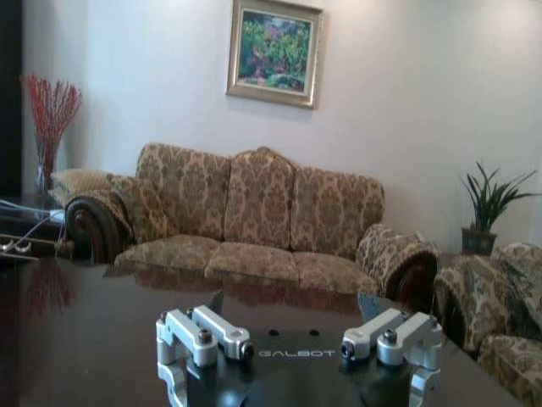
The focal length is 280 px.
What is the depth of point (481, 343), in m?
1.310
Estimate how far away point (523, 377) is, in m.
1.081
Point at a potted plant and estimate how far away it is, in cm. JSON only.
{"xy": [483, 209], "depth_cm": 236.8}
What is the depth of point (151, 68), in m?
2.487
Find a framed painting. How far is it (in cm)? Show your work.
Position in the image: (275, 52)
Opposite edges: (230, 49), (317, 56)
Size in the image = √((317 - 230)² + (56 - 49)²) = 87 px
Physical size ≈ 79.1 cm
Distance from the camera = focal length × physical size / size in the image = 280 × 79.1 / 87 = 254.6 cm
